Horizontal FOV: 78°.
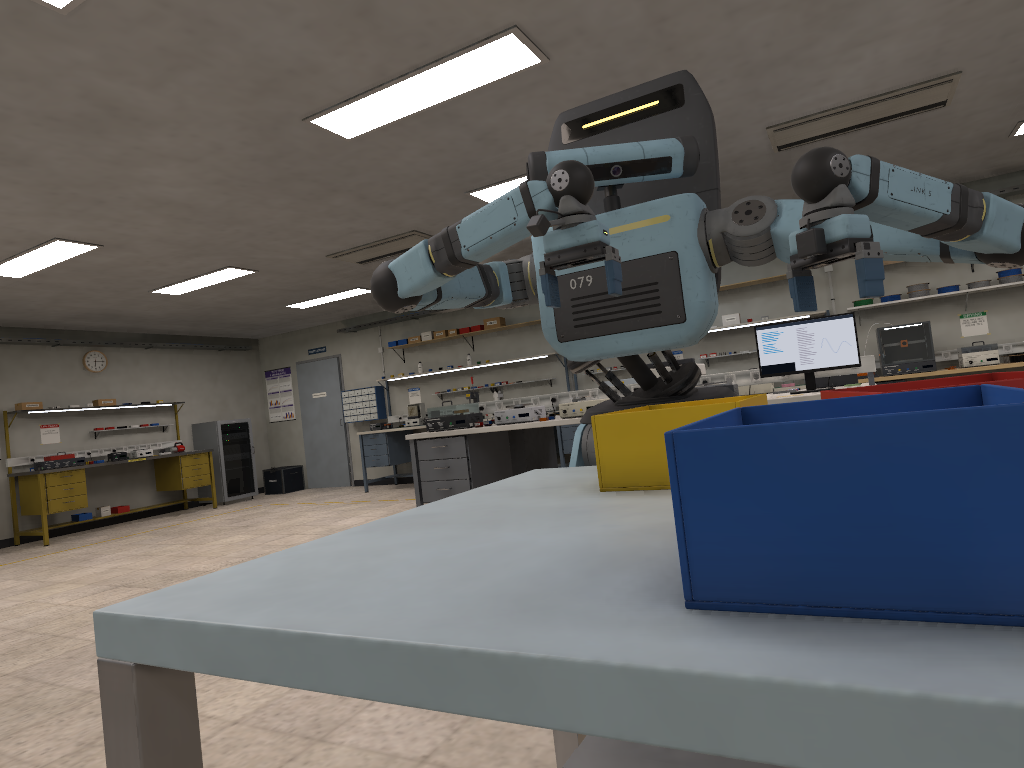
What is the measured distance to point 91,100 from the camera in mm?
2960

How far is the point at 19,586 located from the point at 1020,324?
896.6 centimetres

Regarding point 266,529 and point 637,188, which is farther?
point 266,529

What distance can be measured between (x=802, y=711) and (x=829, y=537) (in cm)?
7.4

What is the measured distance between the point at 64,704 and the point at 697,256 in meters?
2.90

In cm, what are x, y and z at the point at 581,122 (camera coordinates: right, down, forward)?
(17.7, -66.7, 160.8)

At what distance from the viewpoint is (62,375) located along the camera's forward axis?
810.6cm

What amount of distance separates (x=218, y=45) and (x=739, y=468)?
310.1 centimetres

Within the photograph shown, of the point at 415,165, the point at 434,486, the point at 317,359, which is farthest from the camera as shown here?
the point at 317,359

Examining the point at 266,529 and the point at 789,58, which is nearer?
the point at 789,58

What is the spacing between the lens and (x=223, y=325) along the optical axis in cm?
920.7

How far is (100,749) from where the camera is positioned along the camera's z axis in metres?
2.08

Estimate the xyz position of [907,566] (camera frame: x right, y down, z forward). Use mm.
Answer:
(152, 70, 242)

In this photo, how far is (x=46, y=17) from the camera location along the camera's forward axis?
7.776ft

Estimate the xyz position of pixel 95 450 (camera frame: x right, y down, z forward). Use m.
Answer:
(-5.480, 0.875, 8.290)

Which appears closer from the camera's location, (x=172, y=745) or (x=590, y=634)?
(x=590, y=634)

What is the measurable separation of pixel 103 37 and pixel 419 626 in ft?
10.23

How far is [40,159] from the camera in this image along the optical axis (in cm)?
348.4

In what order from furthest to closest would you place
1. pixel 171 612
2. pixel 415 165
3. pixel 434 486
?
pixel 434 486, pixel 415 165, pixel 171 612

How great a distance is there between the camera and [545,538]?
1.522 feet

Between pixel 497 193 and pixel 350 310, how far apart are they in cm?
489.0

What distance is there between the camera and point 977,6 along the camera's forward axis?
3.02 metres

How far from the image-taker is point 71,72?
2.73 meters
